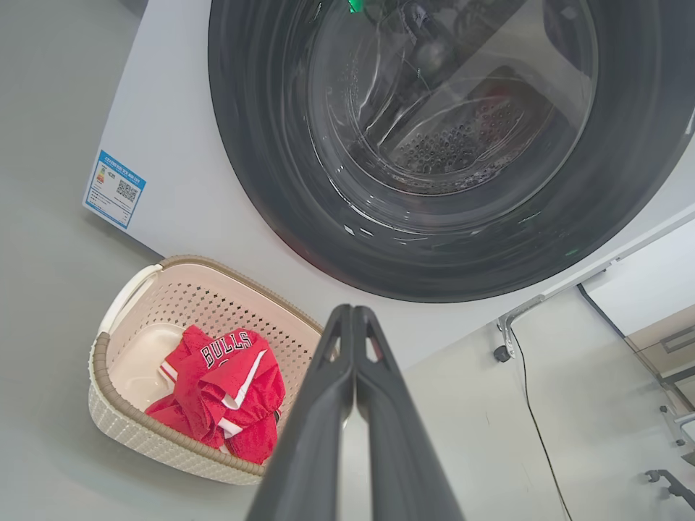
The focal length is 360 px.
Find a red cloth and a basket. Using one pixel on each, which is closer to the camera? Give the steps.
Red cloth: at (219, 407), depth ≈ 35.6 cm
Basket: at (184, 291), depth ≈ 44.4 cm
Comparison: 35.6 < 44.4
Closer: red cloth
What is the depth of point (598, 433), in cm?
137.8
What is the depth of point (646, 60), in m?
0.28
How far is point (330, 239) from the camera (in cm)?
41.6
